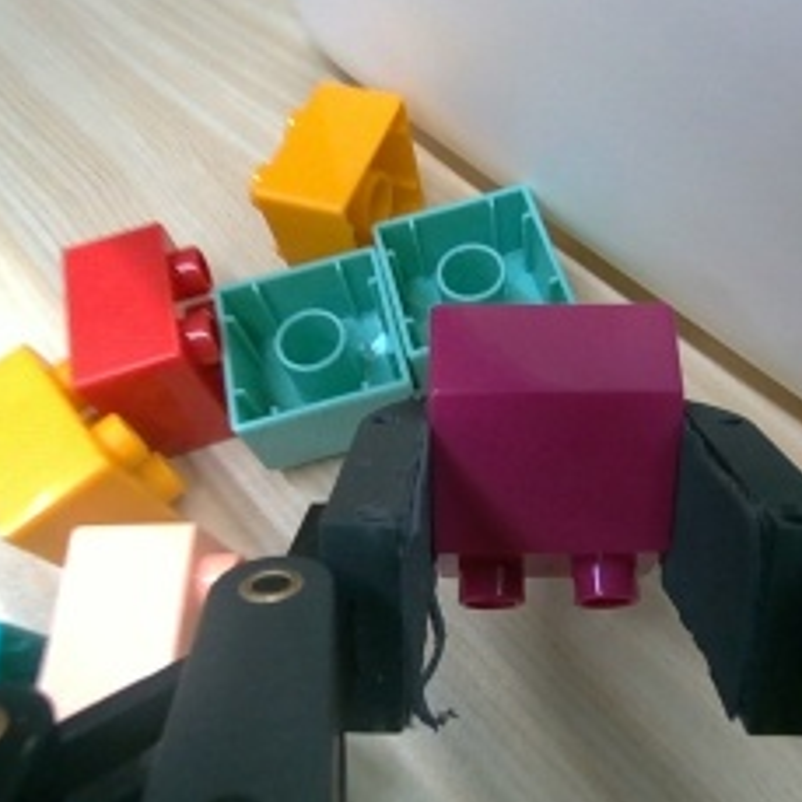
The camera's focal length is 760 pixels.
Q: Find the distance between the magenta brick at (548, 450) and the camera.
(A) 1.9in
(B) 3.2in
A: B
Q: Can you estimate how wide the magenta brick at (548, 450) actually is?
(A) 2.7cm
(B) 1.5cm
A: A
